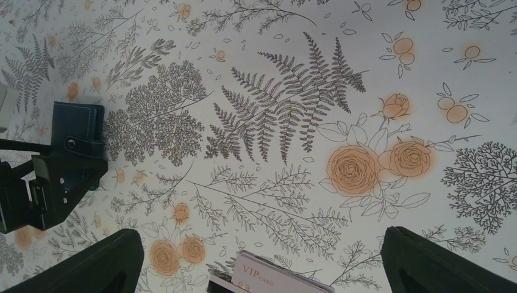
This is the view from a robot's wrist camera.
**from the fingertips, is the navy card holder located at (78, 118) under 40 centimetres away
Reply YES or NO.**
YES.

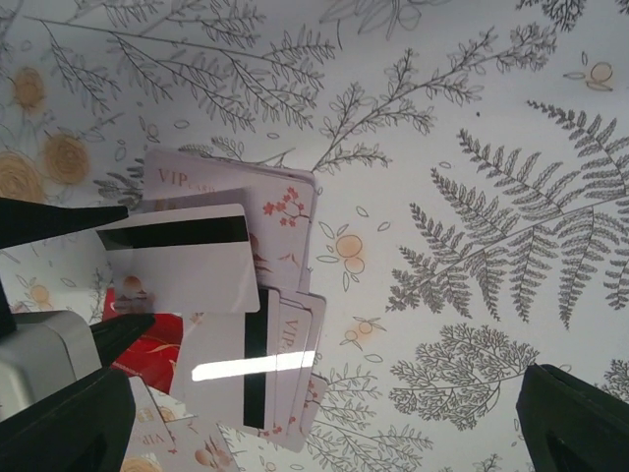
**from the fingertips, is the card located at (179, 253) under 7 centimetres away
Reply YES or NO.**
NO.

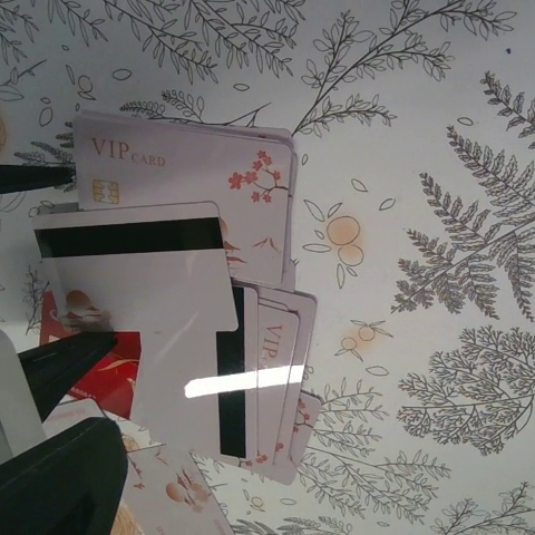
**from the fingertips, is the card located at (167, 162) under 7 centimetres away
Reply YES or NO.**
NO.

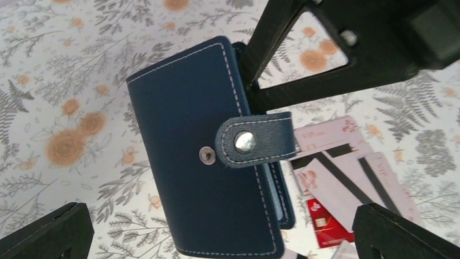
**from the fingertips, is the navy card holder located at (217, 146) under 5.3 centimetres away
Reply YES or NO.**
YES.

